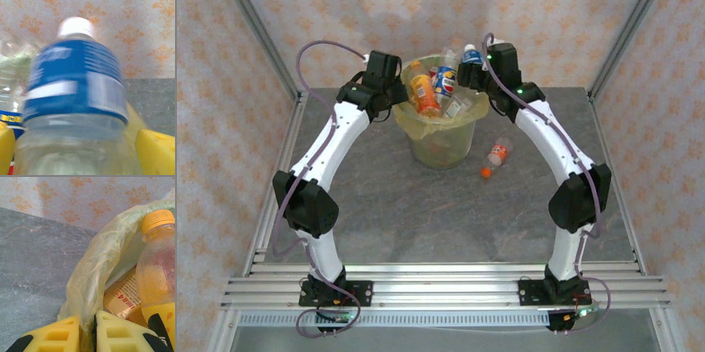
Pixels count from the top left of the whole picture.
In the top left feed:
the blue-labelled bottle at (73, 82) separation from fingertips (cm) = 3.2
